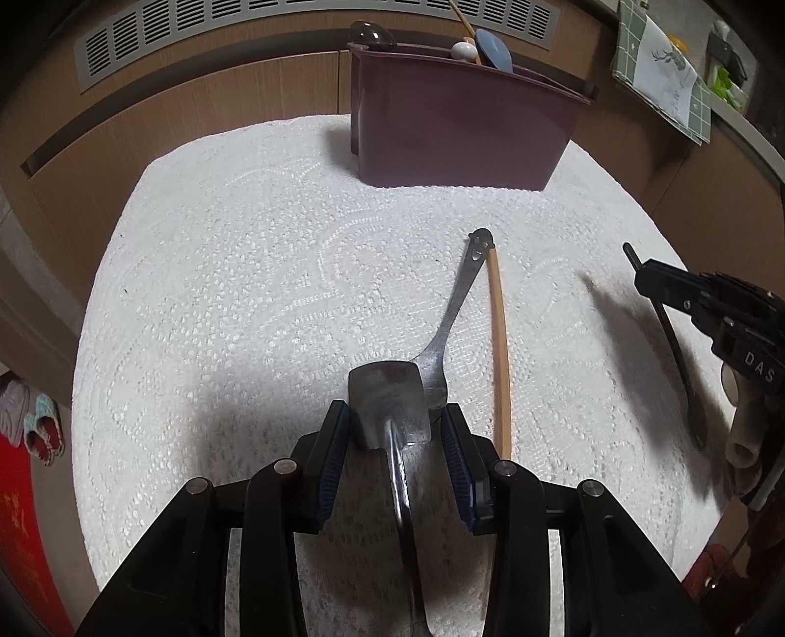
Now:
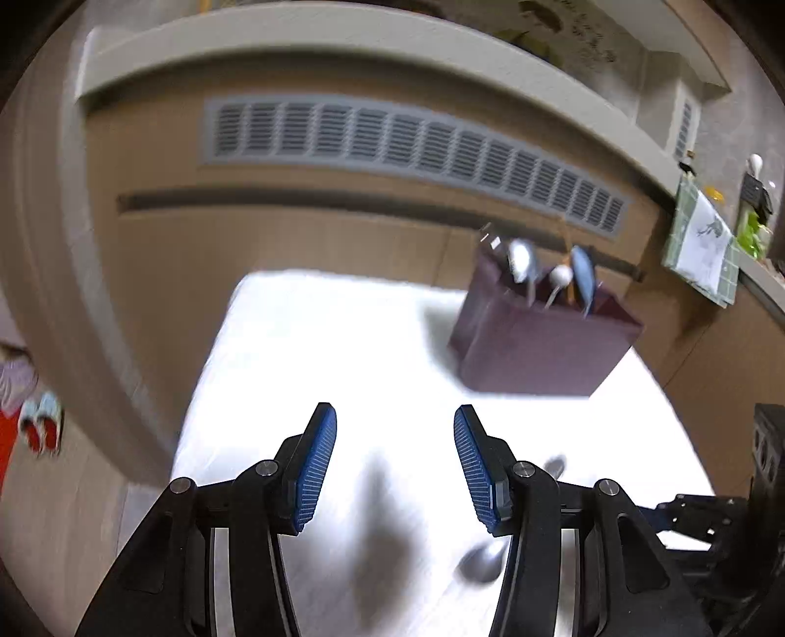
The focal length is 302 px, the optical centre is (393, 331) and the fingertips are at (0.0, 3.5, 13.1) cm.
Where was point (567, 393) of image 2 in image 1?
[506, 186]
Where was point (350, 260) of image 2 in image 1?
[239, 115]
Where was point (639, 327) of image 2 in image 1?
[574, 104]
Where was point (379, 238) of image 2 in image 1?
[263, 81]
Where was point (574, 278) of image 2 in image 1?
[481, 50]
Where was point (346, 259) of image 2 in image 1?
[235, 115]
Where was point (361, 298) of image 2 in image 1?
[252, 140]
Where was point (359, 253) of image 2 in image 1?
[246, 102]
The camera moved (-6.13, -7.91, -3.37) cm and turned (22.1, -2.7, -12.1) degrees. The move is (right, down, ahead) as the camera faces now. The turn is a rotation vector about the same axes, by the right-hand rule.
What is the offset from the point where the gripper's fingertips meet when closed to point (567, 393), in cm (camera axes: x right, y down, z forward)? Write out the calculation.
Same point in image 1: (506, 186)
Lens distortion: too large to triangulate
Depth ≈ 27.8 cm
Right of the camera ≈ 18.5 cm
Down from the camera ≈ 6.6 cm
Offset = (right, down, depth) − fingertips = (18.5, 6.6, 27.8) − (0.0, 3.5, 13.1) = (18.5, 3.1, 14.7) cm
Between the fingers? no
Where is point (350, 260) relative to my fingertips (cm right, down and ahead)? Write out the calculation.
Same point in image 1: (239, 115)
Lens distortion: too large to triangulate
Depth ≈ 35.9 cm
Right of the camera ≈ -5.3 cm
Down from the camera ≈ -8.7 cm
Offset = (right, down, depth) − fingertips = (-5.3, -8.7, 35.9) − (0.0, 3.5, 13.1) = (-5.3, -12.2, 22.8) cm
Between the fingers? no
